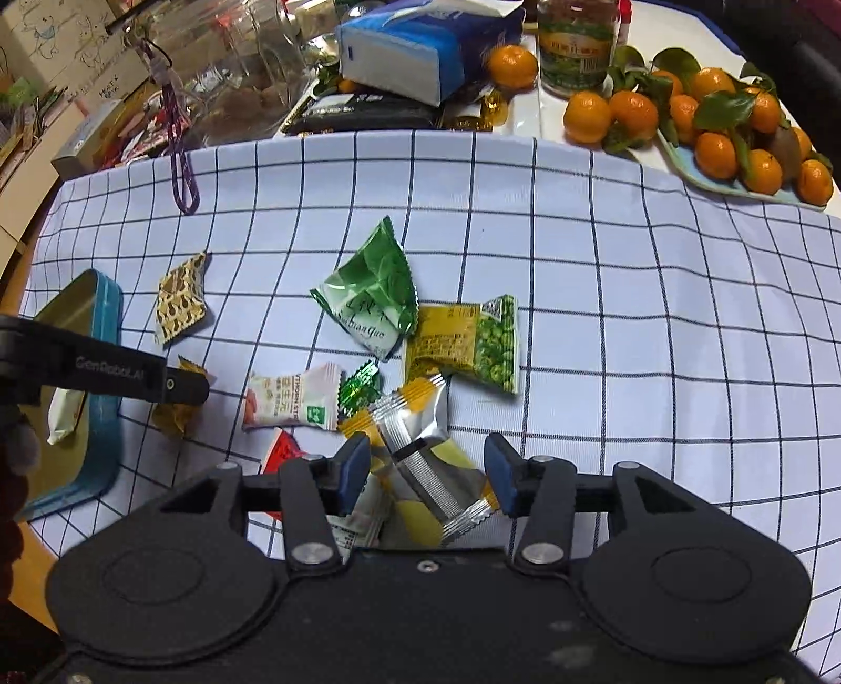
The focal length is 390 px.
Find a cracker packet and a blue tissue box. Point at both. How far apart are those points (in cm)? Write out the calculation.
Cracker packet: at (369, 295), depth ≈ 19.9 cm
Blue tissue box: at (421, 58), depth ≈ 23.2 cm
Difference across the image ≈ 18.7 cm
Depth difference = 23.2 − 19.9 = 3.3 cm
Distance = √(difference across the image² + depth difference²) = √(18.7² + 3.3²) = 19.0 cm
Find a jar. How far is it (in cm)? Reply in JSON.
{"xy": [576, 31], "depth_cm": 22.6}
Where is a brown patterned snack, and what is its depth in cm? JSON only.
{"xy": [179, 307], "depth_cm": 23.7}
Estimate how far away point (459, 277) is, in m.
0.231
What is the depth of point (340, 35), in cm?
24.1
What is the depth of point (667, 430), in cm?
17.5
